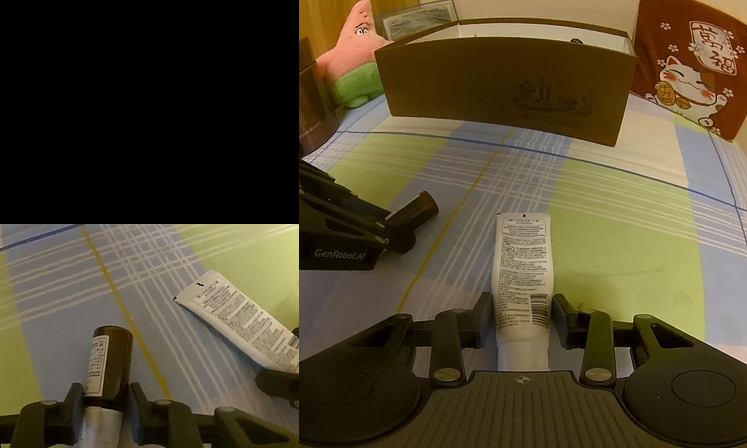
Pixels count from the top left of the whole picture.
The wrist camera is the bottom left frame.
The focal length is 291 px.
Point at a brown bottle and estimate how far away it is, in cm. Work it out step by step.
Location: (110, 362)
Opposite edges: (103, 407), (114, 325)
Size in the image = sqrt((114 - 103)**2 + (407 - 325)**2) = 83 px
Physical size ~ 4.5 cm
Distance from the camera = focal length * physical size / size in the image = 291 * 4.5 / 83 = 15.8 cm
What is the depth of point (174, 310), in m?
0.201
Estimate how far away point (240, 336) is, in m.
0.181
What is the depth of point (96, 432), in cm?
13.9
